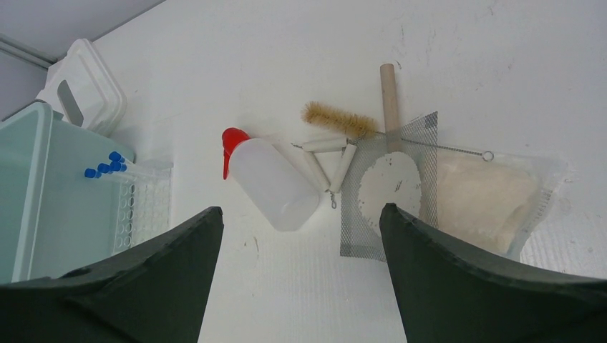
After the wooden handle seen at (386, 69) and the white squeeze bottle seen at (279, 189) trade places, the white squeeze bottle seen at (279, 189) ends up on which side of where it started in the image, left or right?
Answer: right
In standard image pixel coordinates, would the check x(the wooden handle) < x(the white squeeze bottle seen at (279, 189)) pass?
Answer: no
